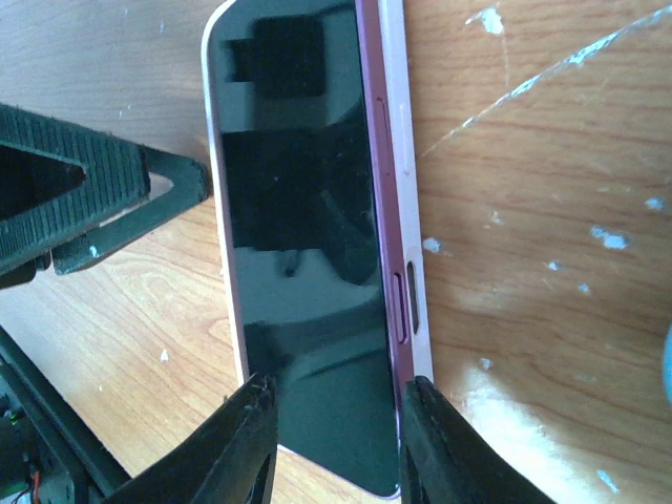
Q: From where this photo was taken, how far away is pixel (51, 172) (centimeters)?
A: Maybe 15.6 cm.
Q: Depth reading at pixel (386, 129) (centimeters)?
A: About 9.9 cm from the camera.
Q: Along the viewing direction, how far away is pixel (333, 70) (centimeters)?
A: I'd say 10.2 cm.
Q: Which has the larger distance to the camera, pixel (109, 95) or pixel (318, 70)?
A: Pixel (109, 95) is farther.
